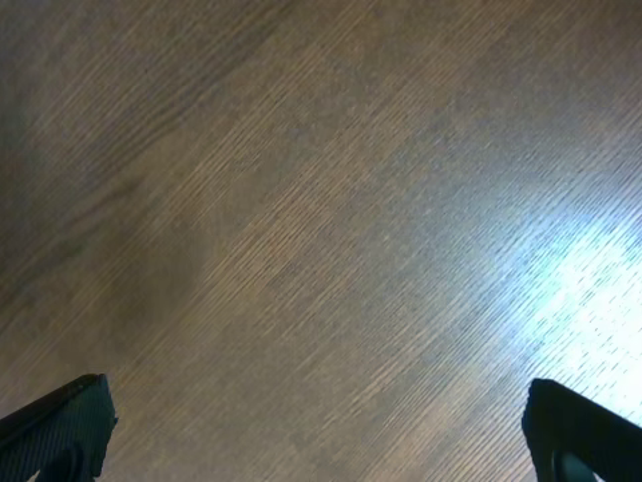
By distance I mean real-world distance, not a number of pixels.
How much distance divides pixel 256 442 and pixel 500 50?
27.4cm

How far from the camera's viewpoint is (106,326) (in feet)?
0.86

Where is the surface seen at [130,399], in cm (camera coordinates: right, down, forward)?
(-11.7, 9.7, 26.3)

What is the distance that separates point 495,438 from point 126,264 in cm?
24.4

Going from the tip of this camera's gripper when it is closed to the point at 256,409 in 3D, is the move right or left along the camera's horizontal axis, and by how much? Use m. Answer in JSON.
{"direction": "left", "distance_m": 0.038}

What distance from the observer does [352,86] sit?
0.835 ft

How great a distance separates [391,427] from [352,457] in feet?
0.10

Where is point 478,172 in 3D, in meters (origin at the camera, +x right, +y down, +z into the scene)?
(0.091, -0.040, 0.254)

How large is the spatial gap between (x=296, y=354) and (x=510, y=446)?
0.453 feet

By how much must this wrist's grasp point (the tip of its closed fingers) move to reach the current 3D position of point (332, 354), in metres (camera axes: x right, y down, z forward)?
(0.008, 0.033, 0.164)

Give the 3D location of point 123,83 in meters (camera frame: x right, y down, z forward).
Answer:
(-0.119, -0.095, 0.258)

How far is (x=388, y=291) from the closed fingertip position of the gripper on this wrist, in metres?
0.17

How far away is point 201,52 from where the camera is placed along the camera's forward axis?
25.6cm

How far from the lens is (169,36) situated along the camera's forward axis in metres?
0.26

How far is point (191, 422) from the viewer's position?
10.33 inches

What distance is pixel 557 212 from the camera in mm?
253

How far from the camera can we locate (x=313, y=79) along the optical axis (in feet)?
0.84

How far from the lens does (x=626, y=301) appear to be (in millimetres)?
253

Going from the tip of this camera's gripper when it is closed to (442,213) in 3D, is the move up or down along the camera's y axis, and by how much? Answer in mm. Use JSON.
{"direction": "up", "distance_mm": 51}

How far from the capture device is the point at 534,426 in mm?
92

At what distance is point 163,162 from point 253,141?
0.183 ft

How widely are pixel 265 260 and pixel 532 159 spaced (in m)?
0.17
